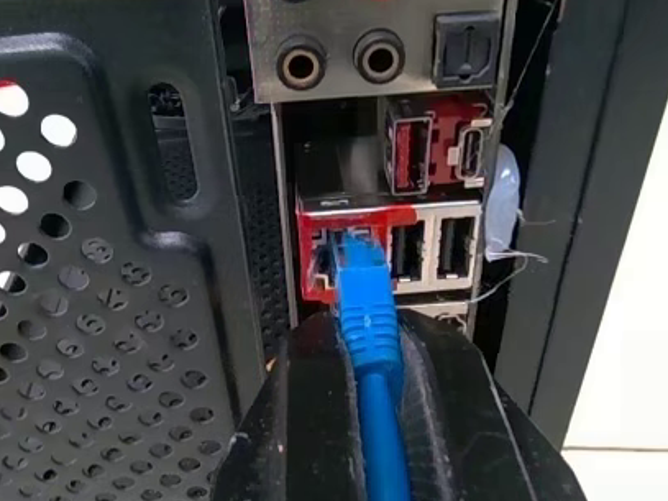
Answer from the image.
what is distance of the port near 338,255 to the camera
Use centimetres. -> roughly 11.3 centimetres
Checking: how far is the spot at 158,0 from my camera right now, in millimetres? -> roughly 85 millimetres
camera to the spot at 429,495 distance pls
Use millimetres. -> roughly 65 millimetres
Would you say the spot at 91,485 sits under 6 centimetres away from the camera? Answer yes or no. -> no
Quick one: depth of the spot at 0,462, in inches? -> roughly 5.1 inches
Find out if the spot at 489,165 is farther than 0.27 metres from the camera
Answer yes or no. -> no
